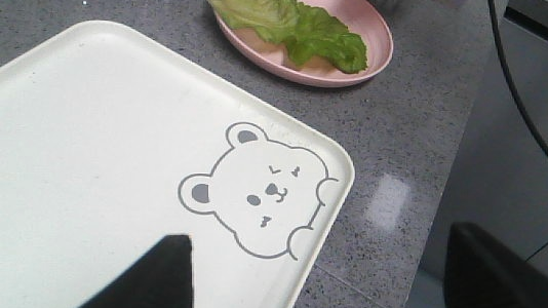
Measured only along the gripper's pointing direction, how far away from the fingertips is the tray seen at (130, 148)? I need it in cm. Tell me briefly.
Around 25 cm forward.
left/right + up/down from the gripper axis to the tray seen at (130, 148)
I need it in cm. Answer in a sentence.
You'd move 13 cm to the left and 7 cm down.
